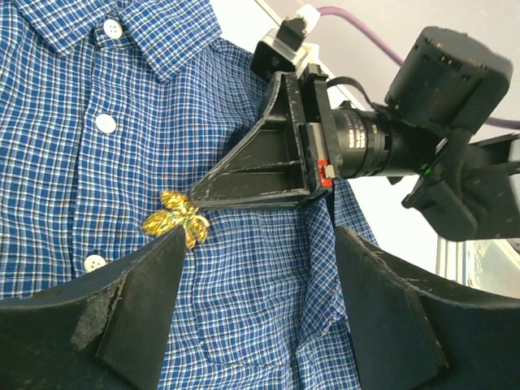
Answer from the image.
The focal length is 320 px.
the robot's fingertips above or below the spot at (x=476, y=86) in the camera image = below
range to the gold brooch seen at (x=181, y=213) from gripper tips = 0.09 m
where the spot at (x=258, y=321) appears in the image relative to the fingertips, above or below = below
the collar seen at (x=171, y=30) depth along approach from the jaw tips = 0.18 m
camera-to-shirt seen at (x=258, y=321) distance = 0.24 m
